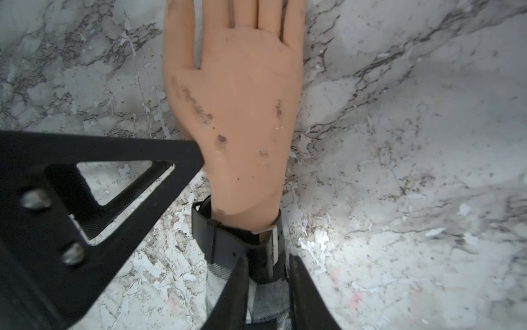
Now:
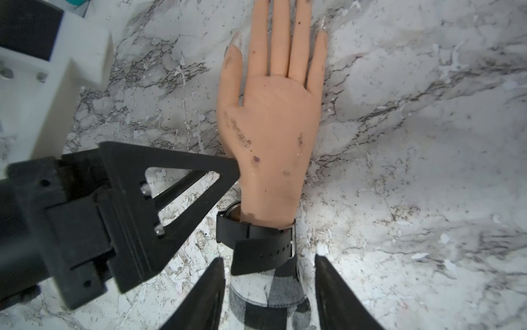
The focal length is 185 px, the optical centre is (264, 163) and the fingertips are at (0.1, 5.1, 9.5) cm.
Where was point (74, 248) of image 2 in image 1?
out of view
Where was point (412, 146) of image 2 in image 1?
[424, 101]
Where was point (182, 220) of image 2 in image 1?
[119, 234]
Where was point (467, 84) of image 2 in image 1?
[493, 10]
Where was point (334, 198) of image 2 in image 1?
[331, 177]
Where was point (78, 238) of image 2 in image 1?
out of view
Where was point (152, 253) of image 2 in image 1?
[59, 296]
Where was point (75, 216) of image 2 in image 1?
out of view
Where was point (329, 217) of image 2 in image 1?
[327, 199]
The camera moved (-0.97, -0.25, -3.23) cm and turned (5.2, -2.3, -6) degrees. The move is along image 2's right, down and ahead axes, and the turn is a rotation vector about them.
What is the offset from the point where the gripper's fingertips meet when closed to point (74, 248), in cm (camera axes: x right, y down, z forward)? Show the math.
Match in image 1: out of view, so can't triangulate
Depth by eye ≈ 8.2 cm
Right of the camera ≈ -8.5 cm
Down from the camera ≈ 3.5 cm
Offset = (right, down, depth) - fingertips = (-8.5, 3.5, 8.2) - (0.1, 5.1, 9.5) = (-8.6, -1.6, -1.3) cm
Between the fingers? no
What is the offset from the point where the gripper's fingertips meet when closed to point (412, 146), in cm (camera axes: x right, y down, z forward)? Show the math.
Match in image 1: (424, 101)
Lens distortion: small
With the camera's turn undone = (424, 101) rotated by (-5.2, 2.3, 6) degrees = (439, 135)
Disparity in x = 439 - 412 = 27 px
Pixels from centre = 439 - 264 = 175 px
Depth = (focal length · move right - pixels from centre · move ahead) / disparity = (185 · (-0.97) - 175 · (-3.23)) / 27 = (-179.45 - (-565.25)) / 27 = 385.8 / 27 = 14.3 cm
Right of the camera = (x - centre x) · depth / focal length = (412 - 264) · 14.3 / 185 = 11.4 cm
Down from the camera = (y - centre y) · depth / focal length = (146 - 163) · 14.3 / 185 = -1.3 cm
Offset = (right, down, depth) - fingertips = (11.4, -1.3, 14.3) - (0.1, 5.1, 9.5) = (11.3, -6.4, 4.8) cm
Between the fingers? no
